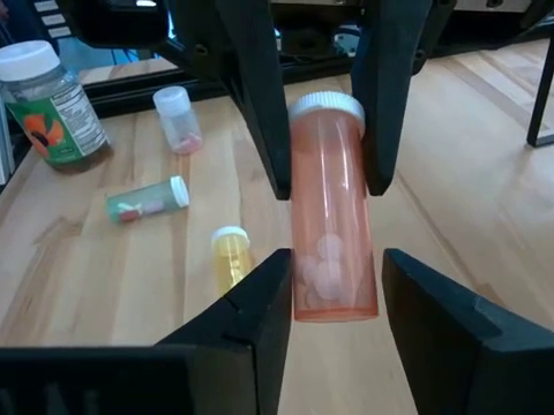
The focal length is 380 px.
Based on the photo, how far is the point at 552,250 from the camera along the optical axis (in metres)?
0.238

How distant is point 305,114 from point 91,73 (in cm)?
60.1

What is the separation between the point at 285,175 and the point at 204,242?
8.18 inches

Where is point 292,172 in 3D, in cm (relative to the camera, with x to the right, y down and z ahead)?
(0.5, -1.0, 10.3)

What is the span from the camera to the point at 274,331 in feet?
0.237

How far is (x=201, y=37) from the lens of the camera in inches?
5.27

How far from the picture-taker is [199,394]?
0.118 ft

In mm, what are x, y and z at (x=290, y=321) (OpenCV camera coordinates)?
(3, 28, 92)

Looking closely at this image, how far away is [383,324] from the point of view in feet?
0.728

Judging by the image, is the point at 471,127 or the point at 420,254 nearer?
the point at 420,254

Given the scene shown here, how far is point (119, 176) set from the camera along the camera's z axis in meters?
0.382

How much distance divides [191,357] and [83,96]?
15.85 inches

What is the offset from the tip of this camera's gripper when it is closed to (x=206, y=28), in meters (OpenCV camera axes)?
(-0.044, -0.079, 0.022)

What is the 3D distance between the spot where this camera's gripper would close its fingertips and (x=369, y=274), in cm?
1.7

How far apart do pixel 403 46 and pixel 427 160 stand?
24.3cm

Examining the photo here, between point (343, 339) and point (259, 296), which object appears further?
point (343, 339)

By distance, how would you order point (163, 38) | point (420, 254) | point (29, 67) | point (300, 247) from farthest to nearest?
point (29, 67) → point (420, 254) → point (163, 38) → point (300, 247)

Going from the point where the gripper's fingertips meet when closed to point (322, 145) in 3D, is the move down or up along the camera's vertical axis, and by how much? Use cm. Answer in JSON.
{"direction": "up", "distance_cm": 3.4}

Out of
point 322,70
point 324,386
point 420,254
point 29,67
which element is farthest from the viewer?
point 322,70

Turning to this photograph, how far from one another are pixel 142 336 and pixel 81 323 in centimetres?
4.7

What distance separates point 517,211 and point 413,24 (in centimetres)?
22.1

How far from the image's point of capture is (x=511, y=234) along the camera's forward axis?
25.4 cm

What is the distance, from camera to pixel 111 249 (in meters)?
0.307

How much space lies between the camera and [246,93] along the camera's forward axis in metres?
0.108

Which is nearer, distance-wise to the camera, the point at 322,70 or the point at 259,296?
the point at 259,296

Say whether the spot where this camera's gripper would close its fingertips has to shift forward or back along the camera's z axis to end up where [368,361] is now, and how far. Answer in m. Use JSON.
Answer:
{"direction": "forward", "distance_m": 0.099}

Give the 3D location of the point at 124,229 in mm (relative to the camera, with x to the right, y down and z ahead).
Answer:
(-126, 19, 322)
